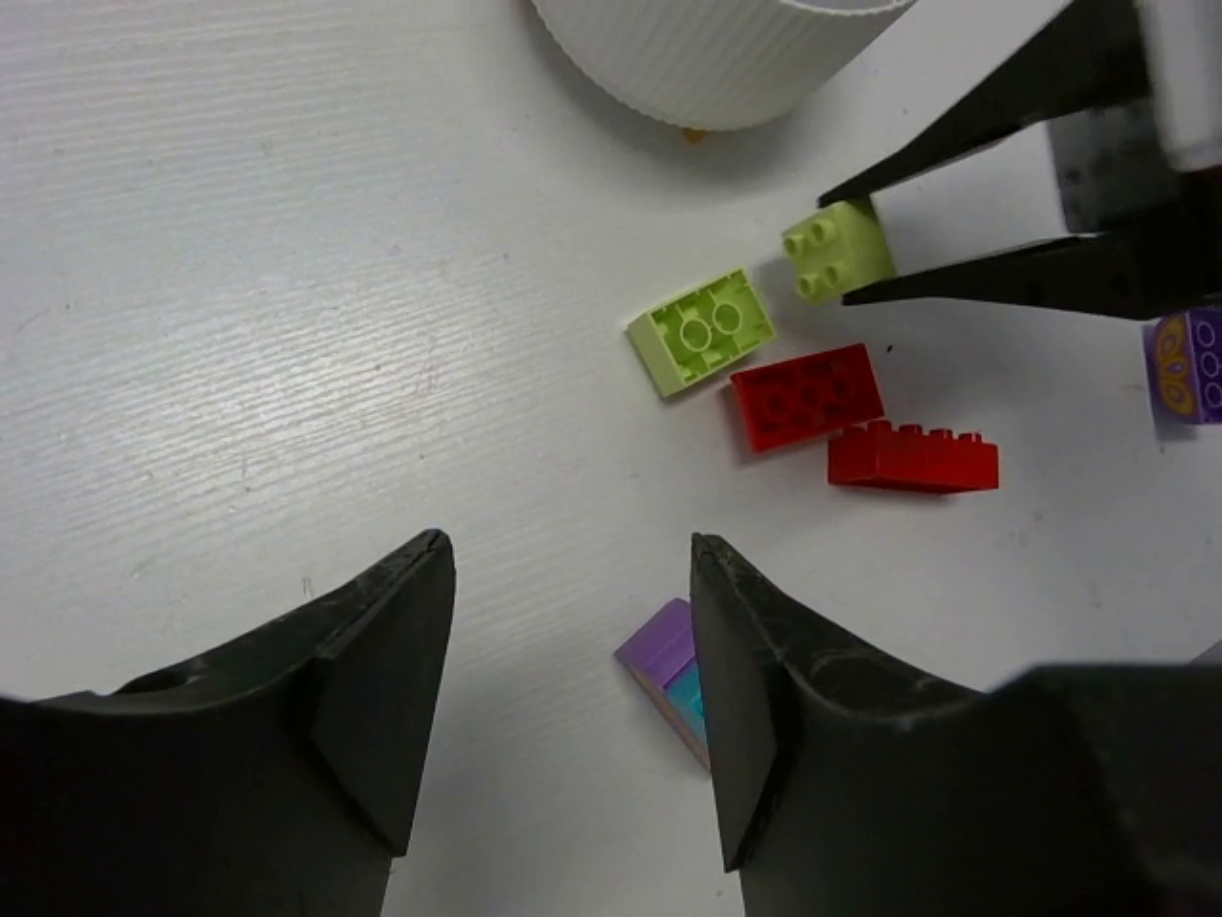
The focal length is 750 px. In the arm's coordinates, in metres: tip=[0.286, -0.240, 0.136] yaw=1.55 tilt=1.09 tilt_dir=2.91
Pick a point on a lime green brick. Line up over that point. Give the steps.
Lime green brick: at (707, 329)
Going straight down, the gripper lands at: (453, 568)
Offset right in the picture ~ 0.086 m
Offset up in the picture ~ 0.090 m
Picture right, in the arm's axes = (cos(yaw), sin(yaw)) = (cos(1.55), sin(1.55)) = (0.021, 1.000)
Picture up, in the arm's axes = (-sin(yaw), cos(yaw)) = (-1.000, 0.021)
Move = offset right * picture right + offset up * picture up = 0.086 * (0.021, 1.000) + 0.090 * (-1.000, 0.021) = (-0.088, 0.088) m
Target = tip + move = (0.286, -0.240) + (-0.088, 0.088) = (0.198, -0.152) m
Distance to move = sqrt((-0.088)**2 + 0.088**2) = 0.124 m
Lined up before moving (within 0.02 m)? 0.124 >= 0.02, so no
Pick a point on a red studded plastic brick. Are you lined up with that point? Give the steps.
Red studded plastic brick: at (799, 400)
Going straight down, the gripper lands at: (453, 568)
Offset right in the picture ~ 0.129 m
Offset up in the picture ~ 0.068 m
Picture right, in the arm's axes = (cos(yaw), sin(yaw)) = (cos(1.55), sin(1.55)) = (0.021, 1.000)
Picture up, in the arm's axes = (-sin(yaw), cos(yaw)) = (-1.000, 0.021)
Move = offset right * picture right + offset up * picture up = 0.129 * (0.021, 1.000) + 0.068 * (-1.000, 0.021) = (-0.065, 0.130) m
Target = tip + move = (0.286, -0.240) + (-0.065, 0.130) = (0.221, -0.110) m
Distance to move = sqrt((-0.065)**2 + 0.130**2) = 0.145 m
Lined up (within 0.02 m)? 0.145 >= 0.02, so no
